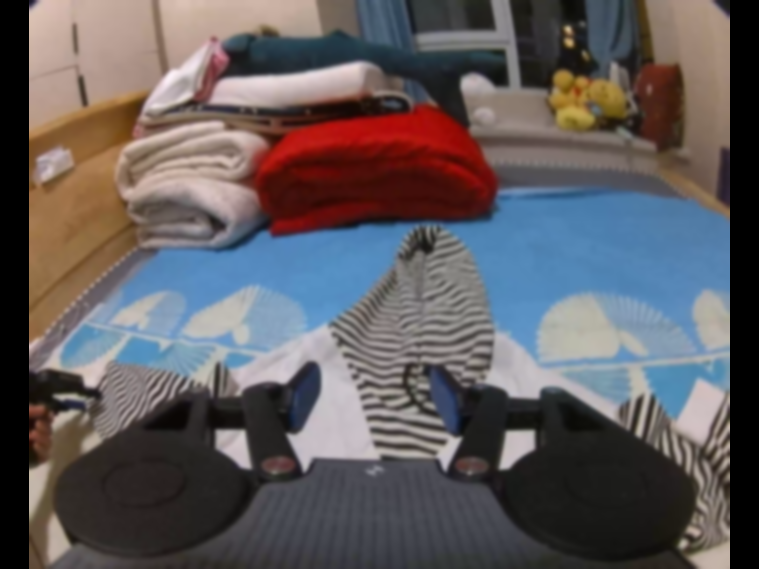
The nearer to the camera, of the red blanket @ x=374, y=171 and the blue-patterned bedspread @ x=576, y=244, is the blue-patterned bedspread.
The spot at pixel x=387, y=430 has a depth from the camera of 32.2 cm.
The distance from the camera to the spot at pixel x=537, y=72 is 143.0 cm.
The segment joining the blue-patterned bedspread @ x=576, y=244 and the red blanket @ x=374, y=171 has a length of 44.2 cm.
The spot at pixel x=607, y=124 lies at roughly 92.2 cm from the camera.
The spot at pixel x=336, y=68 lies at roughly 65.5 cm from the camera.
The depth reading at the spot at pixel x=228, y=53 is 70.6 cm.
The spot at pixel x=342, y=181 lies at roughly 68.3 cm from the camera.
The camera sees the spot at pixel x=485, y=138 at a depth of 102.6 cm.
